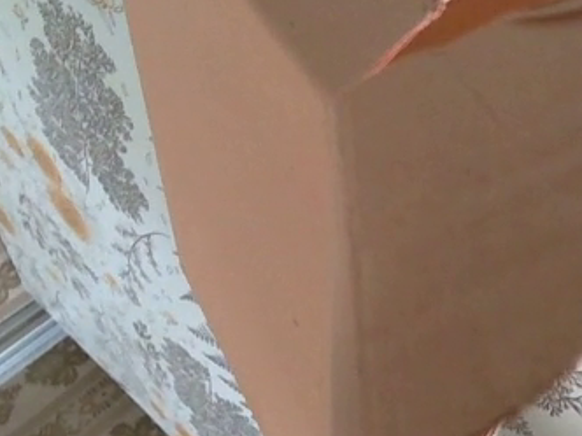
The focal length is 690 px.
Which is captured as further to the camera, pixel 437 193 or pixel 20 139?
pixel 20 139

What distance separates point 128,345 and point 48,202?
13.6 cm

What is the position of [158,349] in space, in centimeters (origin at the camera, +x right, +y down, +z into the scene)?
(-9.3, 9.3, 48.2)

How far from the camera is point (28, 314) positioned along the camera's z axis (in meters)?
0.757

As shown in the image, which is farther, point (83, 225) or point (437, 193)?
point (83, 225)

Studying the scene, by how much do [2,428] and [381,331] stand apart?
0.738 meters

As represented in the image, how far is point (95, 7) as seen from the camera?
0.265m

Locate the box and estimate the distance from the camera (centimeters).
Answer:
(470,191), 7.6 centimeters

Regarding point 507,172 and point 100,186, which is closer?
point 507,172

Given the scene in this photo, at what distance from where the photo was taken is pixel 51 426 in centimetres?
71.6

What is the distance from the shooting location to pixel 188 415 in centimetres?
53.7

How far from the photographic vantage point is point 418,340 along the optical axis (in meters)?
0.075

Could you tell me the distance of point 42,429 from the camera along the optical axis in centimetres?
71.3

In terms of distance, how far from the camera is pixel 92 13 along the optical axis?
26.9 centimetres

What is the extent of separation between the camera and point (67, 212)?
1.464ft

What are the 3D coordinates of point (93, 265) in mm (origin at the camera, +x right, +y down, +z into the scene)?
(-134, 33, 475)

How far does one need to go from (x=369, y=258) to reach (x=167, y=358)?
0.422 meters
